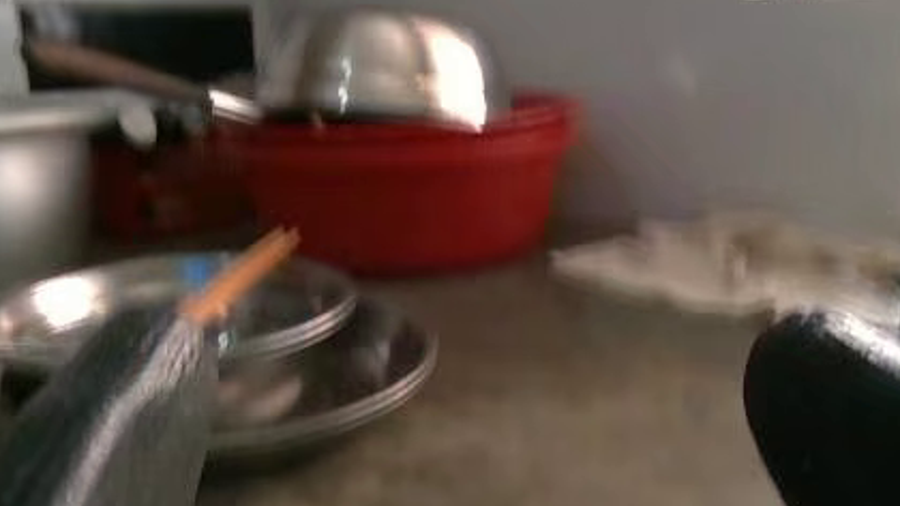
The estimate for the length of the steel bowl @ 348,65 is 16.8 centimeters.
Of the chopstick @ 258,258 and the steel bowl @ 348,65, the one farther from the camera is the steel bowl.
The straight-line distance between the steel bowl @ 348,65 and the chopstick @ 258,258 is 23.4 centimeters.
